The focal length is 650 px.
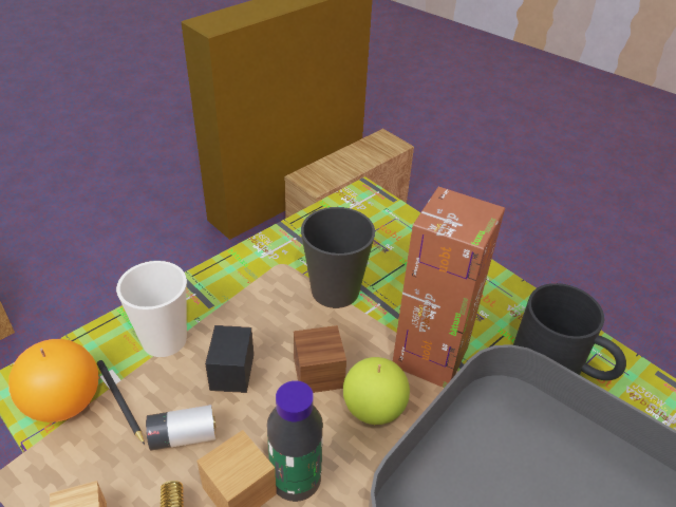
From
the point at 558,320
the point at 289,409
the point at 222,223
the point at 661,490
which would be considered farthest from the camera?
the point at 222,223

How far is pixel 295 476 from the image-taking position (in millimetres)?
554

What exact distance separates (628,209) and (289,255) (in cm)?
186.1

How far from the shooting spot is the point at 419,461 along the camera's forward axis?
2.017 ft

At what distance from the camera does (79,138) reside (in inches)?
99.47

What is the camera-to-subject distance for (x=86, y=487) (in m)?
0.547

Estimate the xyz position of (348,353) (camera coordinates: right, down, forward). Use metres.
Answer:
(0.011, 0.109, 0.711)

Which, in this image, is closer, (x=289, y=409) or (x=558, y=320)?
(x=289, y=409)

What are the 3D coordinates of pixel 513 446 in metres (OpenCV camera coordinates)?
(0.171, 0.187, 0.630)

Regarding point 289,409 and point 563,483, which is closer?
point 289,409

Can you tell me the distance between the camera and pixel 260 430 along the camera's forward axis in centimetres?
63.6

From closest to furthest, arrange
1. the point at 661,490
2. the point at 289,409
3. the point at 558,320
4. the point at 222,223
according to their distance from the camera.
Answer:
the point at 289,409
the point at 661,490
the point at 558,320
the point at 222,223

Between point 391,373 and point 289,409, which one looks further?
point 391,373

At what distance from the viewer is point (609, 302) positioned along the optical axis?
77.69 inches

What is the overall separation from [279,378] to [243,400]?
4.5cm

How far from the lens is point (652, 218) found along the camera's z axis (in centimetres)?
228.5

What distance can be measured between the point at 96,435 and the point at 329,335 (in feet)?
0.805

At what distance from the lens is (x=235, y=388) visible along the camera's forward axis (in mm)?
663

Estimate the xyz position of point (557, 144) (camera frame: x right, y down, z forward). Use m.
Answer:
(0.885, -0.441, 2.617)

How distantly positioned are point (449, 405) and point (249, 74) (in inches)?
53.97

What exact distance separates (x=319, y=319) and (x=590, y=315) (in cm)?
29.4

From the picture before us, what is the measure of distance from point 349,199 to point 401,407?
0.372 meters

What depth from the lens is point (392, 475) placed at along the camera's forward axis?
603 mm
